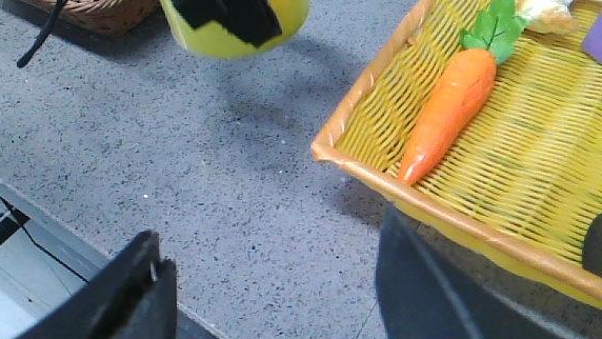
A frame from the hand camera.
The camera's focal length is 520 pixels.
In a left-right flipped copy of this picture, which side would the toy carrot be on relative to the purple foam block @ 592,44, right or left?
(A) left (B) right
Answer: B
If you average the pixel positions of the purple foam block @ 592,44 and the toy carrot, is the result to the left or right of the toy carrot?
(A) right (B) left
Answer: A
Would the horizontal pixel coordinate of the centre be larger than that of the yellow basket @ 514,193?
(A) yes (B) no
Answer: B
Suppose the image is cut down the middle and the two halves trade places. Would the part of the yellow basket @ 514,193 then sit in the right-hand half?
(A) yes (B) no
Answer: B
